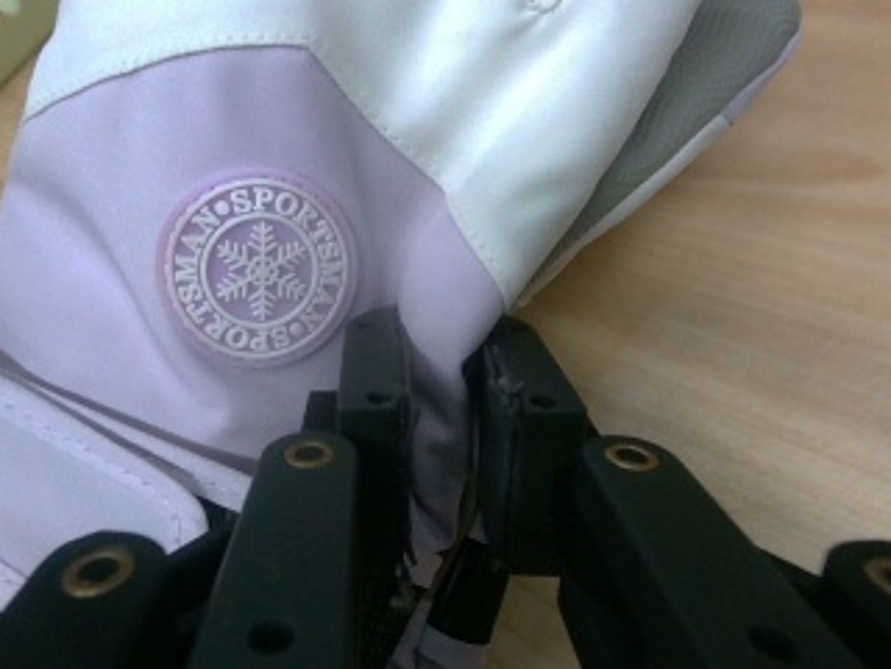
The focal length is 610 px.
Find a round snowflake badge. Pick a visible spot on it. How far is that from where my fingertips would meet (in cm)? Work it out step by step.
Where the fingertips would meet: pixel (422, 369), depth ≈ 11.2 cm
Round snowflake badge: pixel (260, 268), depth ≈ 9.0 cm
Ahead = object depth - fingertip depth = 9.0 - 11.2 = -2.2 cm
Right of the fingertips ≈ -2.6 cm
Down from the fingertips ≈ -1.6 cm
Distance = √(ahead² + right² + down²) = √((-2.2)² + (-2.6)² + (-1.6)²) = 3.8 cm
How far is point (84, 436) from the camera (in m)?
0.085
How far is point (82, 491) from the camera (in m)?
0.082
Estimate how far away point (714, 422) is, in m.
0.129
